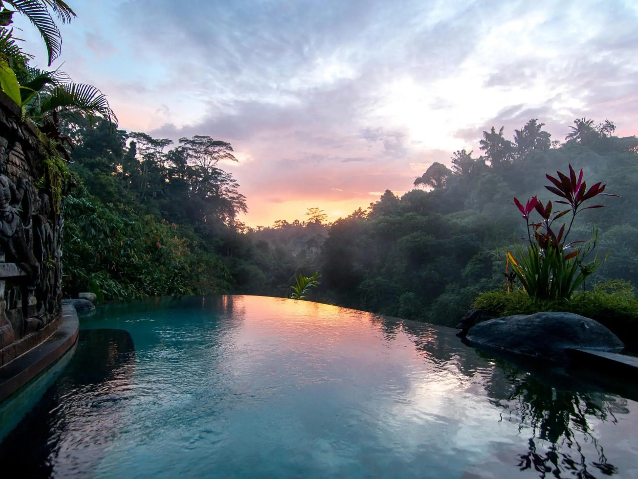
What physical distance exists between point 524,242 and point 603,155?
23007mm

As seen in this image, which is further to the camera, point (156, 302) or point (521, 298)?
point (156, 302)

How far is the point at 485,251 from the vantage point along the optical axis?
15267mm

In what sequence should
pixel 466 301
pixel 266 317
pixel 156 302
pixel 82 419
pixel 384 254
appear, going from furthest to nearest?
pixel 384 254, pixel 466 301, pixel 156 302, pixel 266 317, pixel 82 419

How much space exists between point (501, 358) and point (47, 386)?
11.5 feet

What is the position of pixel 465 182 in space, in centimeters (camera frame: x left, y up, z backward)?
(-1237, 486, -3244)

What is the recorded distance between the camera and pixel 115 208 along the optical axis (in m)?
13.0

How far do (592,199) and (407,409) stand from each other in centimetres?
2196

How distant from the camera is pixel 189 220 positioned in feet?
77.1

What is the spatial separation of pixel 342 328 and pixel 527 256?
12.7 ft

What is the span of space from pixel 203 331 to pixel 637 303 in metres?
4.54

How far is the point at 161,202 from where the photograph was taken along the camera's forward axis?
22.5m

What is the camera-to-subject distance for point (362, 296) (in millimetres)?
20247

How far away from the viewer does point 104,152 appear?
20.7 metres

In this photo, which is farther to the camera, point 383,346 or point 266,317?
point 266,317

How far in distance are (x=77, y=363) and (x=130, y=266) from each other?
689 cm

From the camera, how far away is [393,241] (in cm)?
2037

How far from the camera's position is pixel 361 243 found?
21858 mm

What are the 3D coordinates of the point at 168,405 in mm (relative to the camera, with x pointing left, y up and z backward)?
(816, -894, -2039)

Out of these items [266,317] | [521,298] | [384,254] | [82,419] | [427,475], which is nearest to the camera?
[427,475]

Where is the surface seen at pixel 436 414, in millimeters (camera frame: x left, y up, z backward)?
(-633, -939, -2054)

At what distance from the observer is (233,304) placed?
7.28 meters

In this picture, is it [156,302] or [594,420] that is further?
[156,302]
